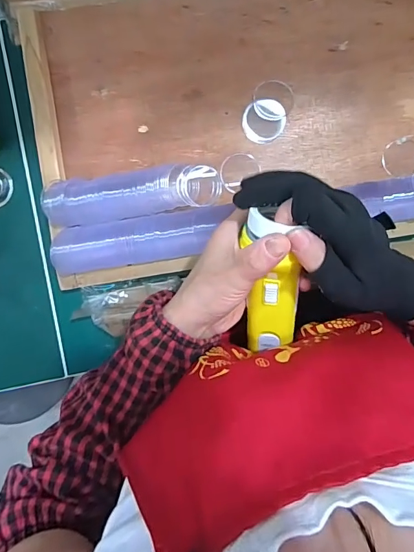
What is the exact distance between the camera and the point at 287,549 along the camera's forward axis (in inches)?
7.47

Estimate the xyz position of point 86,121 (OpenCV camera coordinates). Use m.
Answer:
(-0.132, -0.171, 0.411)

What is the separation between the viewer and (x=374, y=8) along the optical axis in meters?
0.381

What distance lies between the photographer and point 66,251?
1.303 feet

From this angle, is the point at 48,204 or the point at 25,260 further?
the point at 25,260

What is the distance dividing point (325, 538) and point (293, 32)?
0.431m

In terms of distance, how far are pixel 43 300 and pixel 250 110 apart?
0.310m

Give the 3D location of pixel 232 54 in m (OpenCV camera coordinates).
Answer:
(0.028, -0.244, 0.393)

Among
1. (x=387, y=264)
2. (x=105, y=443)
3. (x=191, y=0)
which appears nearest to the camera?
(x=387, y=264)

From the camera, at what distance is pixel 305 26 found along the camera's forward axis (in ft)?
1.278

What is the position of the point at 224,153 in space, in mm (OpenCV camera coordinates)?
(20, -138, 418)

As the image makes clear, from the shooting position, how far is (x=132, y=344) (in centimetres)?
33.3

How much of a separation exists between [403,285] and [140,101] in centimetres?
31.6

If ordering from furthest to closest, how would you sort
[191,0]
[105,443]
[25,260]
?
[25,260], [191,0], [105,443]

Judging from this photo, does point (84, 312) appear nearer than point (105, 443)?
No

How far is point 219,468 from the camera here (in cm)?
23.2

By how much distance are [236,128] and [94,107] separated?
0.158m

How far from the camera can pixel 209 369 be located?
30.3 cm

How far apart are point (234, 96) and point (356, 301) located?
10.07 inches

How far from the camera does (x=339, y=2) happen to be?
0.381 meters

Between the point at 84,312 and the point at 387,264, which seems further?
the point at 84,312

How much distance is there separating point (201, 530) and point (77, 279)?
279 millimetres

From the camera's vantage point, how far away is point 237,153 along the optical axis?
41.7cm
